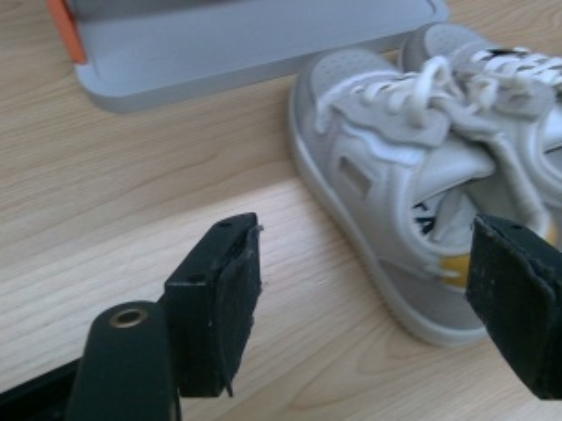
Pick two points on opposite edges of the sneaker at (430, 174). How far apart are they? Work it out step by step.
Actual size ≈ 7.6 cm
Edge pixels: (346, 232), (496, 131)
Size in pixels = sqrt((496 - 346)^2 + (232 - 131)^2) = 181 px
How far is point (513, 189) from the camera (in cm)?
15.8
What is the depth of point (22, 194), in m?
0.19
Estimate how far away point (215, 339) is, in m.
0.07
